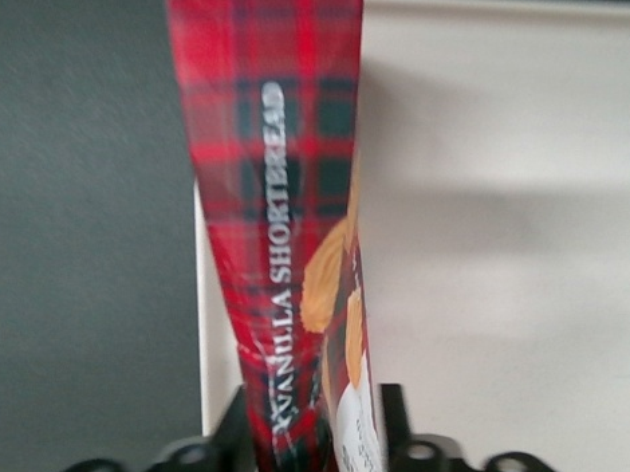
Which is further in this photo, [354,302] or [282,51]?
[354,302]

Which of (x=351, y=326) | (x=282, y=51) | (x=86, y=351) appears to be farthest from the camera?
(x=86, y=351)

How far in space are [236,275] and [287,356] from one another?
0.064 feet

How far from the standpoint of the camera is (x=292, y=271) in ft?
0.331

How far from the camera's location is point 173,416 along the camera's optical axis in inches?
9.13

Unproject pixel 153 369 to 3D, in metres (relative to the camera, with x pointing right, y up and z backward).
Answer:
(-0.069, -0.057, -0.228)

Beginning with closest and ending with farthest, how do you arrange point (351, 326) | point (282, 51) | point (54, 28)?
point (282, 51) < point (351, 326) < point (54, 28)

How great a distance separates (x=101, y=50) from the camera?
0.679ft

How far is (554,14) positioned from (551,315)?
0.424 ft

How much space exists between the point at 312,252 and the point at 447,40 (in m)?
0.145

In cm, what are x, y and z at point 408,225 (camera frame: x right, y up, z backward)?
(4.0, 0.4, -22.0)

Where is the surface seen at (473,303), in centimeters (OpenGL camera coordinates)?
(7.0, -3.0, -22.6)

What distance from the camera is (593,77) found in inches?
8.31

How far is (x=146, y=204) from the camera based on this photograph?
0.217 m

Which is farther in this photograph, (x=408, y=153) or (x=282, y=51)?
(x=408, y=153)

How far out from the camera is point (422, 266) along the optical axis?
222mm

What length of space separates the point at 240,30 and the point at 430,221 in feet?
0.477

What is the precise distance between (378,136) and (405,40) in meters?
0.039

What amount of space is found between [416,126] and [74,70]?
136mm

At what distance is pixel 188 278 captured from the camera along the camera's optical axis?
0.222m

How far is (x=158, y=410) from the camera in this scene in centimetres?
23.1

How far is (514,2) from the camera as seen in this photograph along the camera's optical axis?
20.5 cm
